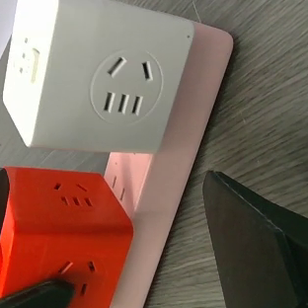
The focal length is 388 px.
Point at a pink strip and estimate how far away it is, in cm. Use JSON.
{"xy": [174, 181], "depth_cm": 19.4}
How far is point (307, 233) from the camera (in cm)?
8.5
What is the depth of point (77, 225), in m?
0.176
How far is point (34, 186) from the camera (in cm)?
19.5
